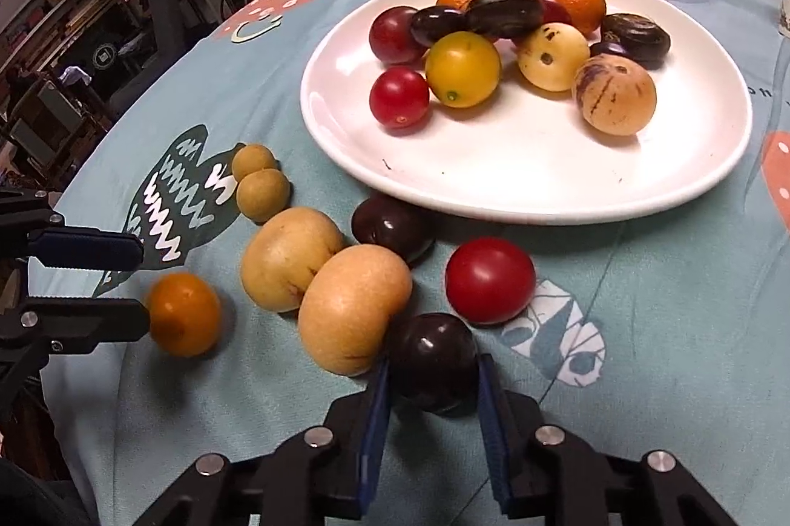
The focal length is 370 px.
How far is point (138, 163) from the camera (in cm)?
24.1
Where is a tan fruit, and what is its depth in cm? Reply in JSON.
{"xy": [353, 310], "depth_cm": 10.9}
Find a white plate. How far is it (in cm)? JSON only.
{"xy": [562, 180], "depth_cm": 15.1}
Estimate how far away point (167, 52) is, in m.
1.353
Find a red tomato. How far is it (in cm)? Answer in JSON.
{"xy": [489, 280], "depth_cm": 11.9}
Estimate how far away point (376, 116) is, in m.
0.171
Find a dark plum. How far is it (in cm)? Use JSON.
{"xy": [434, 361], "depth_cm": 10.5}
